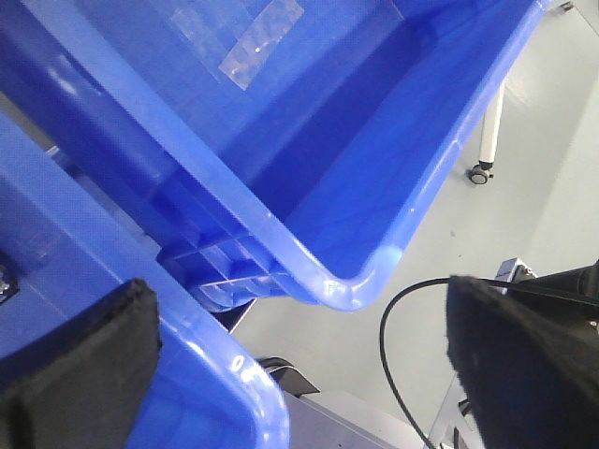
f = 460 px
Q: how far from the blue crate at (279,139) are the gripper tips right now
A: About 0.317 meters straight-line.
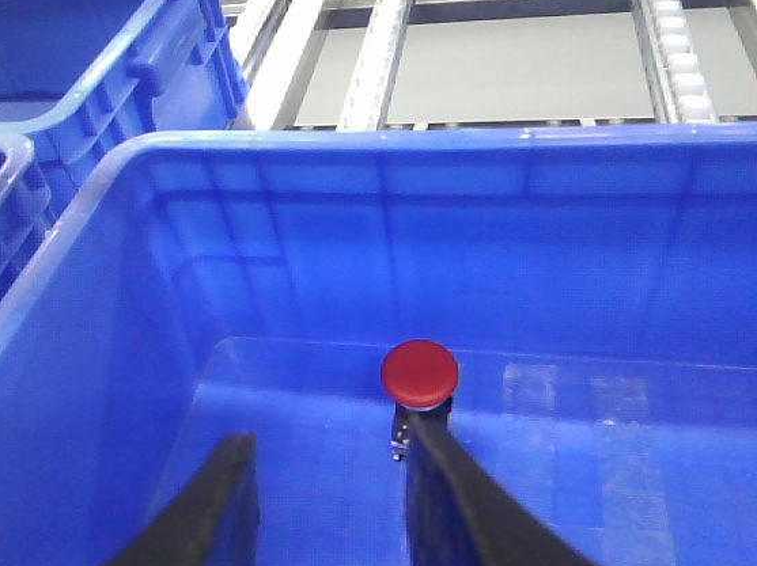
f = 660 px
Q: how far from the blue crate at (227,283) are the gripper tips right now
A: About 0.297 meters straight-line.
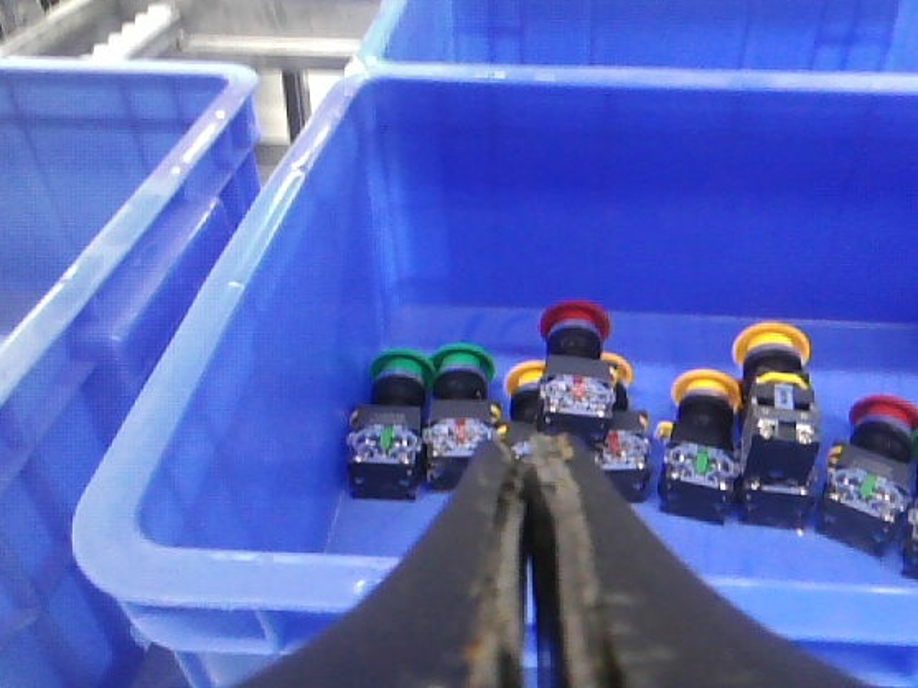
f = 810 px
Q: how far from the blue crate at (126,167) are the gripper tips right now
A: About 0.428 meters straight-line.
